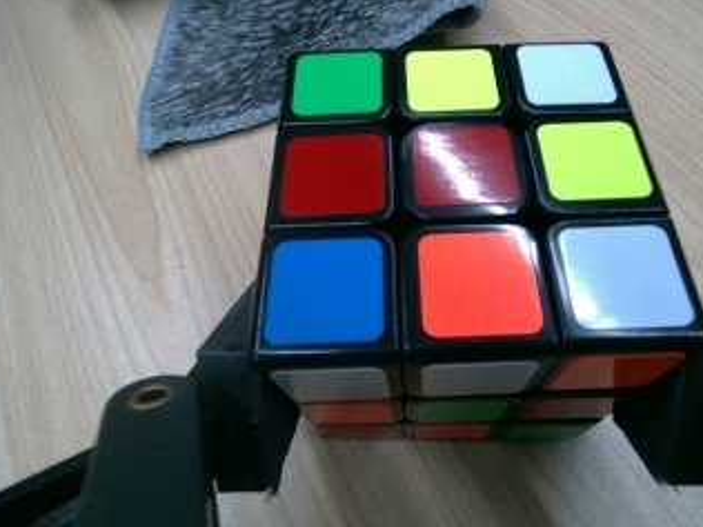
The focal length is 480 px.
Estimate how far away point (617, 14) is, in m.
0.180
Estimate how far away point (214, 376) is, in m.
0.067
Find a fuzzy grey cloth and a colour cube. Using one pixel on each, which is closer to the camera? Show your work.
Fuzzy grey cloth: at (234, 32), depth ≈ 16.6 cm
Colour cube: at (477, 307), depth ≈ 6.3 cm
Compare the depths: 6.3 < 16.6
Closer: colour cube
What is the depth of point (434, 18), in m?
0.165
